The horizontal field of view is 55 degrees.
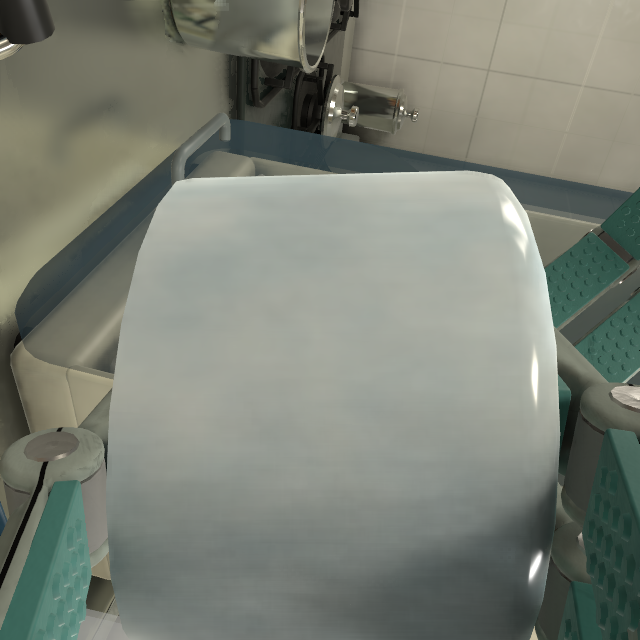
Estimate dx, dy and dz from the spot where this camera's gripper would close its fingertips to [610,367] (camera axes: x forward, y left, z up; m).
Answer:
(0.067, -0.090, 0.003)

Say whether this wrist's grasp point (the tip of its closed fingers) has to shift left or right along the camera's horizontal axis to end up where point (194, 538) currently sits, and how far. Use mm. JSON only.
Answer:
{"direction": "left", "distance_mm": 20}

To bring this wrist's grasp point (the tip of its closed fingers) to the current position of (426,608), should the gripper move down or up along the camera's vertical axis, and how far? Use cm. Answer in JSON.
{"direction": "down", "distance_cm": 2.0}

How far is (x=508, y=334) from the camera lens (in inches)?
3.15

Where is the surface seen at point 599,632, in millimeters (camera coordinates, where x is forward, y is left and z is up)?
(82, -38, -42)

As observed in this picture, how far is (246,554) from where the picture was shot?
0.082 metres

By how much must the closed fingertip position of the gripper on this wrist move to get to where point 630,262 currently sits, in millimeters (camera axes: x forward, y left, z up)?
(85, -105, 39)

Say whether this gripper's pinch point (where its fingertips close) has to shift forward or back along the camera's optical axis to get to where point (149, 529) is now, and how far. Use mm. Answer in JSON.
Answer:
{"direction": "back", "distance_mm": 47}

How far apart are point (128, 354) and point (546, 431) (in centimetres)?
5.6

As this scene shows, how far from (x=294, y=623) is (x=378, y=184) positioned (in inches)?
2.71

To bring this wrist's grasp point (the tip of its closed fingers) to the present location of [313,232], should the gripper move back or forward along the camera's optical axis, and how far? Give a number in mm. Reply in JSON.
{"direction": "back", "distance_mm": 37}

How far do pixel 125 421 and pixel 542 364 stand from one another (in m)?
0.055

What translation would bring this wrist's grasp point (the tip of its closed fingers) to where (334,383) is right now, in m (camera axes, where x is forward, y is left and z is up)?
(-0.049, 0.001, 0.010)

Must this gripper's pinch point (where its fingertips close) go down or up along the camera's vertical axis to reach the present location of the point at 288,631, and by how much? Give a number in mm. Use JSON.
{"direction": "down", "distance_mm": 25}

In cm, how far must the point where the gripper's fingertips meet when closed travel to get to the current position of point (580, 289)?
11.9

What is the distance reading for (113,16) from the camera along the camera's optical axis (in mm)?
424

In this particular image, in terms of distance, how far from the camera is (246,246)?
3.55 inches

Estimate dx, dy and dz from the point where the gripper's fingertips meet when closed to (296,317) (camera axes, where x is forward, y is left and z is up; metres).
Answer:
(-0.046, 0.006, 0.019)

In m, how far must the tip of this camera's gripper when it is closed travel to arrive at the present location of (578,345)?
0.108

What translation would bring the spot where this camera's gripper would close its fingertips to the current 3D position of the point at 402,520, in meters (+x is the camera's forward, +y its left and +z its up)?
(-0.051, -0.008, -0.007)
